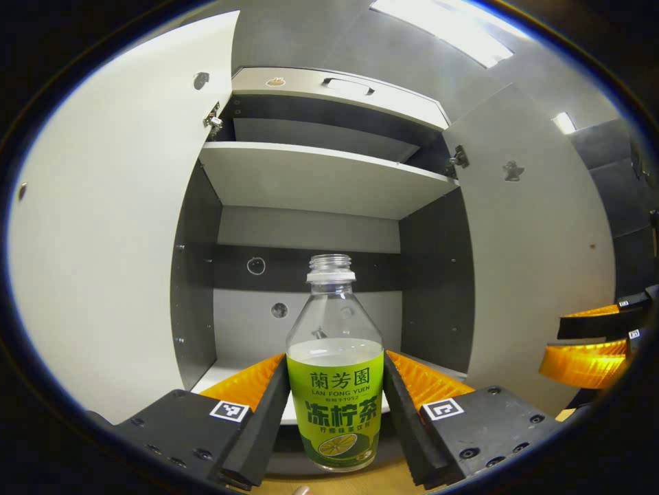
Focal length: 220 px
<question>Which is the far one, the open cabinet @ (321, 185) or the spot at (291, 265)?</question>
<answer>spot at (291, 265)</answer>
<question>Which is the far one, the spot at (285, 286) or the spot at (460, 322)?</question>
<answer>spot at (285, 286)</answer>
<question>Which is the far one, the spot at (384, 324) or the spot at (412, 116)?</question>
<answer>spot at (384, 324)</answer>
